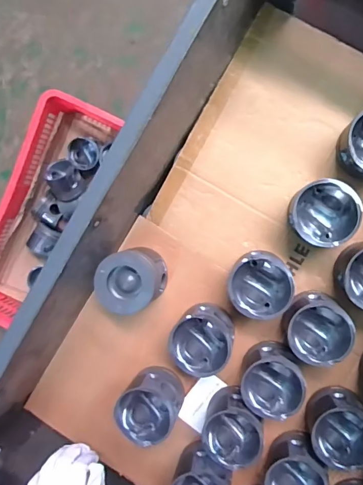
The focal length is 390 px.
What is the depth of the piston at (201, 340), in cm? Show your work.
Opposite edges: (201, 303), (201, 378)
True span ~ 10.8 cm
Span in pixels = 378 - 303 = 75 px
Distance = focal length * true span / span in pixels = 390 * 10.8 / 75 = 56.2 cm
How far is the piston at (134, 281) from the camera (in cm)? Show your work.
Opposite edges: (93, 281), (167, 281)
True span ~ 10.7 cm
Span in pixels = 167 - 93 = 74 px
Distance = focal length * true span / span in pixels = 390 * 10.7 / 74 = 56.4 cm
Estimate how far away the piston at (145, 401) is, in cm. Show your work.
Opposite edges: (175, 374), (126, 438)
True span ~ 11.9 cm
Span in pixels = sqrt((175 - 126)**2 + (438 - 374)**2) = 81 px
Distance = focal length * true span / span in pixels = 390 * 11.9 / 81 = 57.3 cm
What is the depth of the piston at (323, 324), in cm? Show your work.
Opposite edges: (318, 292), (318, 366)
True span ~ 10.4 cm
Span in pixels = 366 - 292 = 74 px
Distance = focal length * true span / span in pixels = 390 * 10.4 / 74 = 54.8 cm
